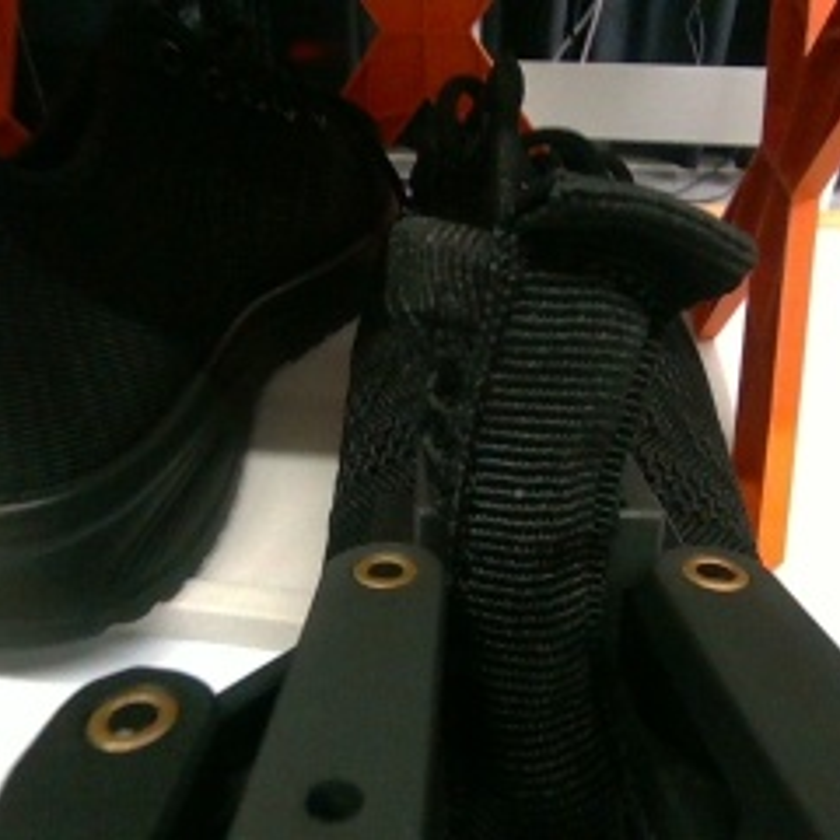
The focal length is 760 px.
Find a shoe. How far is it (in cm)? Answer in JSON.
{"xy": [57, 302], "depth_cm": 15.9}
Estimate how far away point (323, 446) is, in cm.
23.1
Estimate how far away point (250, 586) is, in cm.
19.1
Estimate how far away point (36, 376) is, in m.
0.15
